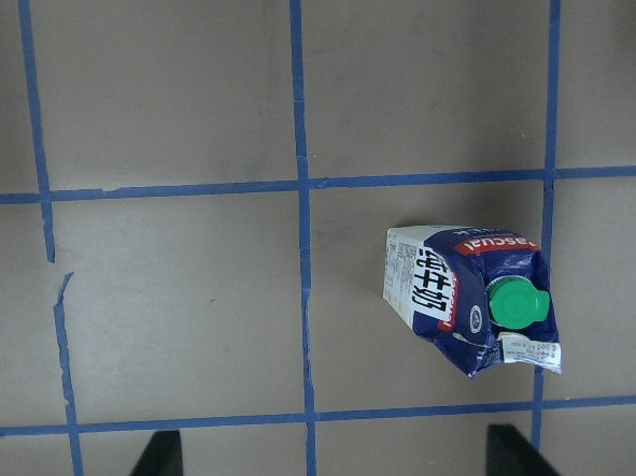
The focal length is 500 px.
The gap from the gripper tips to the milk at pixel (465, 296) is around 0.20 m.
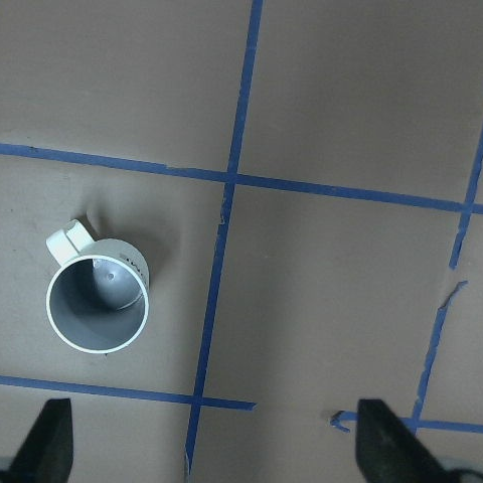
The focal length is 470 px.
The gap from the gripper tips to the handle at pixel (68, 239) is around 0.30 m.
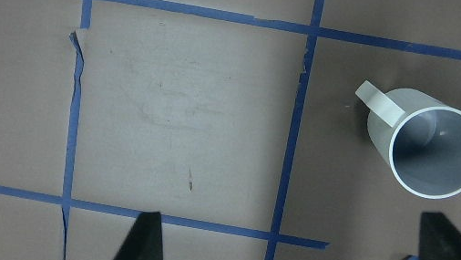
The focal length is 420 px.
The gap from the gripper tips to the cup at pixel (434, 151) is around 0.33 m.
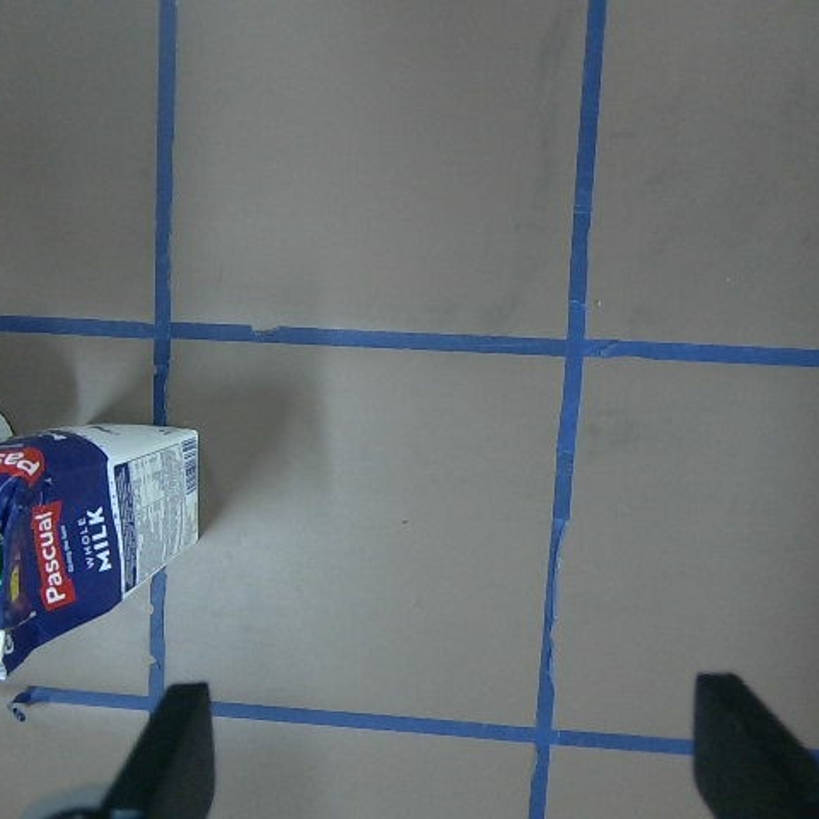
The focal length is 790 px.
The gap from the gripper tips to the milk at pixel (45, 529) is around 0.23 m.
